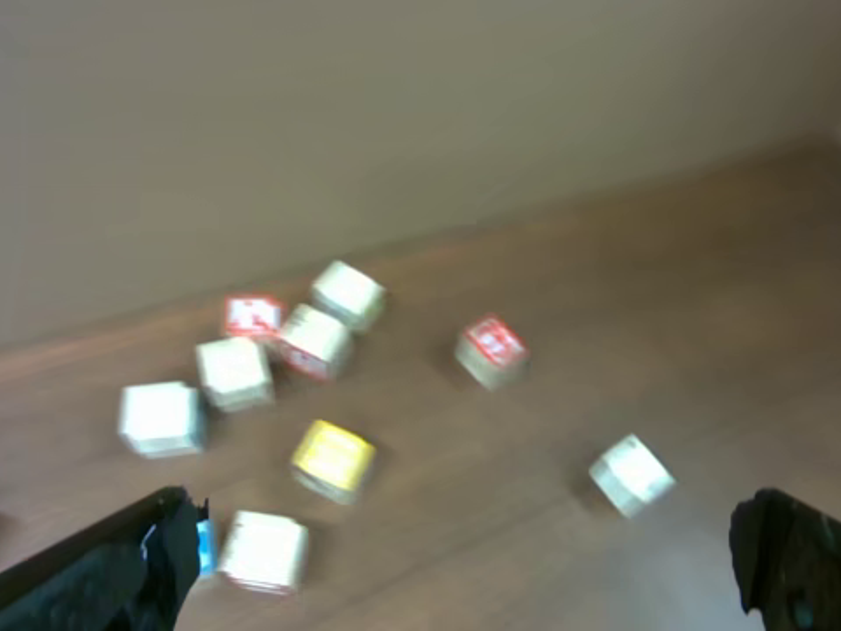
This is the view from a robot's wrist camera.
- Starting at the red-edged cube at (489, 347) and applying the offset to the yellow cube at (333, 454) twice, on which side of the yellow cube at (333, 454) do you land, left or right?
- Left.
- From the camera's view, which way should the yellow cube at (333, 454) not be slid if it is meant to get closer to the red-edged cube at (489, 347) sideways: left or right?
- Left.
